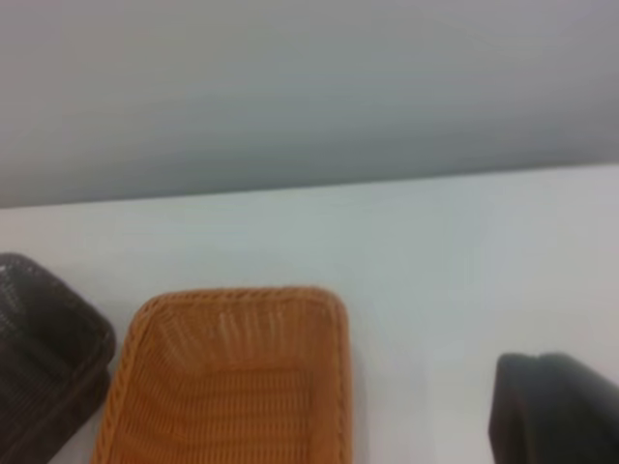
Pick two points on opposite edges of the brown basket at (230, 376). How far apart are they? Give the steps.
True span ~ 20.0 cm
Edges: (115, 376), (349, 376)
Span in pixels = 349 - 115 = 234 px
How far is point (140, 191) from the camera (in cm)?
86.7
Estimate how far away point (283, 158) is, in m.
0.817
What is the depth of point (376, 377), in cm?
57.2
